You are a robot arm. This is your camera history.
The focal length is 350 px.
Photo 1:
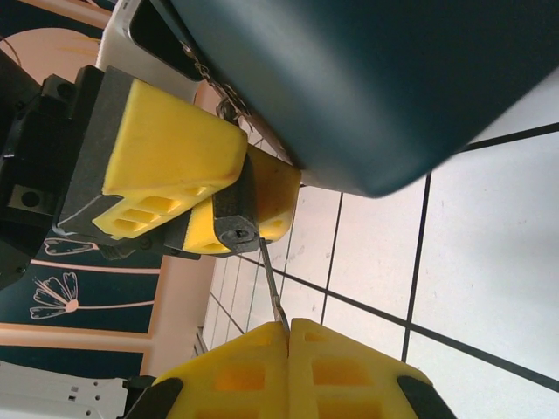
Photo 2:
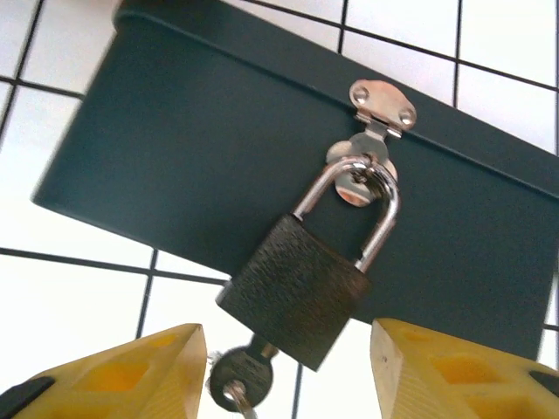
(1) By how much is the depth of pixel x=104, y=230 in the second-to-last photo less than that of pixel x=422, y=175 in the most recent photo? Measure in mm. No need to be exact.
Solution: 21 millimetres
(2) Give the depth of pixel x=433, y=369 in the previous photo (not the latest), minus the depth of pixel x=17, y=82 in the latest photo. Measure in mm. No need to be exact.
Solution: -32 millimetres
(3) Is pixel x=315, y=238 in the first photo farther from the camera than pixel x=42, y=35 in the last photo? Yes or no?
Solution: Yes
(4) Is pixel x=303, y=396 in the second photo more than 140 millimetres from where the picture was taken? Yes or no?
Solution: Yes
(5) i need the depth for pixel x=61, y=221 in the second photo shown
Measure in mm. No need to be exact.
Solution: Approximately 200 millimetres
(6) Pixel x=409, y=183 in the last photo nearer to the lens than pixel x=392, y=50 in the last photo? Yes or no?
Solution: Yes
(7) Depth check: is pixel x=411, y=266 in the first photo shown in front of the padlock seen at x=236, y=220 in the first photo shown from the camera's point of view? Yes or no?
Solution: No
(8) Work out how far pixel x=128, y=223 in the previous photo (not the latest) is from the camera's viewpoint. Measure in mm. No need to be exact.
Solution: Approximately 121 millimetres
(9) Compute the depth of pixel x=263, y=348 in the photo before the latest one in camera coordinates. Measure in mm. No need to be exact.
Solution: Approximately 75 millimetres
